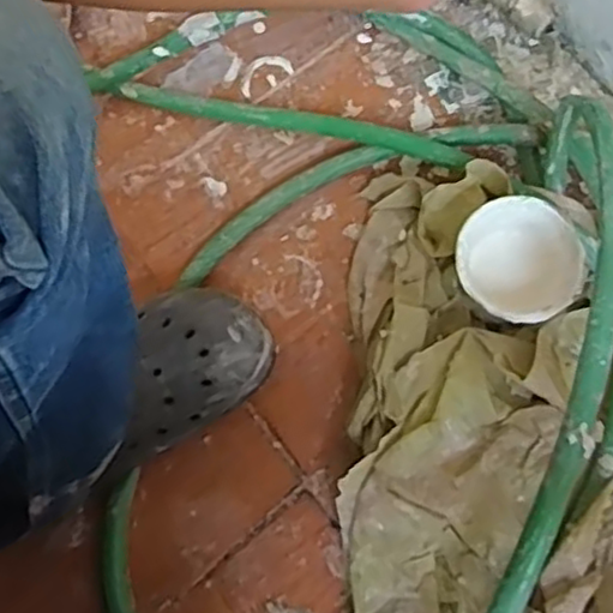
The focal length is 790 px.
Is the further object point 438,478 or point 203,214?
point 203,214

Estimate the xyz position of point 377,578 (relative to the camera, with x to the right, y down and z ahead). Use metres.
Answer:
(0.054, 0.198, 0.612)

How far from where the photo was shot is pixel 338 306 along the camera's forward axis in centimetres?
69.0

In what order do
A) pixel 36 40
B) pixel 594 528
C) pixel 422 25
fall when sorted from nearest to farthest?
pixel 36 40
pixel 594 528
pixel 422 25

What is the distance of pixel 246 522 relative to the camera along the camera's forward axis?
0.657m

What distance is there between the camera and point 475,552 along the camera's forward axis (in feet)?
1.975

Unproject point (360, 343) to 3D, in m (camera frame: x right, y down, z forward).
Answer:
(0.047, 0.030, 0.677)

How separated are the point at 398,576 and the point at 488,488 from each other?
0.093 meters

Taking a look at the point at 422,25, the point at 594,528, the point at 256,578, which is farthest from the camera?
the point at 422,25

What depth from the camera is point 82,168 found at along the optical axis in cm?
33.0

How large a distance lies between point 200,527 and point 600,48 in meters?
0.524

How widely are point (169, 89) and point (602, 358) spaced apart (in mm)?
478

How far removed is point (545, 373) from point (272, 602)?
27.1 centimetres

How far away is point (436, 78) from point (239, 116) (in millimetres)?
192

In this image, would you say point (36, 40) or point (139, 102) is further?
point (139, 102)

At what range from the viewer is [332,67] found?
29.49 inches

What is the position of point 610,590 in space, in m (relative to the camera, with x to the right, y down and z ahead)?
(0.207, 0.191, 0.554)

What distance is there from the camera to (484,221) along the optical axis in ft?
1.914

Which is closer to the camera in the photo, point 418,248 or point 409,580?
point 409,580

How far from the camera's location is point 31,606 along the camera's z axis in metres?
0.659

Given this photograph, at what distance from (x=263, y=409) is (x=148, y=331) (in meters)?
0.123

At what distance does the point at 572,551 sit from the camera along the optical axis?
559mm

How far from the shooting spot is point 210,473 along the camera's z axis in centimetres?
67.1
